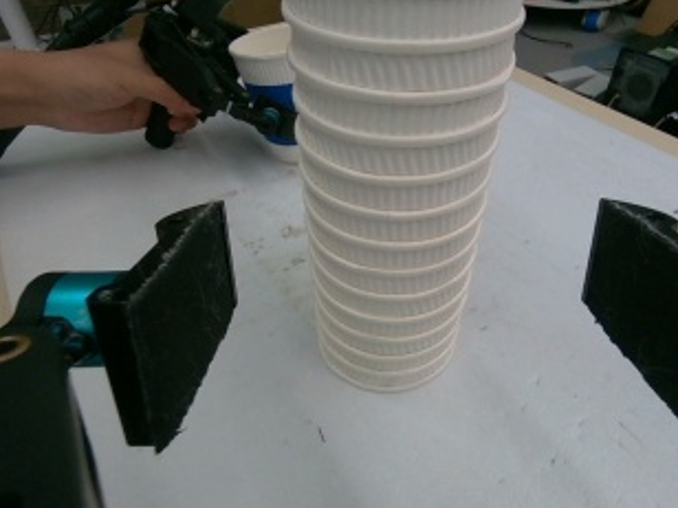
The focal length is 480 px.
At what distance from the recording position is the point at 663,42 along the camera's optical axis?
1.46 meters

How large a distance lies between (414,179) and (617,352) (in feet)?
0.60

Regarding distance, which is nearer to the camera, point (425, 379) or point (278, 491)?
point (278, 491)

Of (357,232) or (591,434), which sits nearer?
(357,232)

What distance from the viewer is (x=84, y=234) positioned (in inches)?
13.81

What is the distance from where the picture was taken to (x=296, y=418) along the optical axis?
0.24 meters

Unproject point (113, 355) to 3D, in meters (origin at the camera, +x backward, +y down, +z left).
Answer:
(-0.074, 0.015, 0.034)

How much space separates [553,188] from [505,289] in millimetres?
126

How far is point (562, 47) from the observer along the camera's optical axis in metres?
2.37

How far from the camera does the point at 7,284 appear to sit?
1.038ft

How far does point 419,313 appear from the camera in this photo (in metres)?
0.21

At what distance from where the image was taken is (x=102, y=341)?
0.07 metres

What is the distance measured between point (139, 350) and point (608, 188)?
0.39m

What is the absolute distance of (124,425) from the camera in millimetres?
78

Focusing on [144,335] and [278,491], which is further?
[278,491]

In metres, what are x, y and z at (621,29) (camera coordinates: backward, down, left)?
(-2.576, -1.265, -1.594)

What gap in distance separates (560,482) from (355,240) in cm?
14.8

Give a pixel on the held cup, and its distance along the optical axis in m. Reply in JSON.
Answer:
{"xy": [269, 75], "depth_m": 0.344}
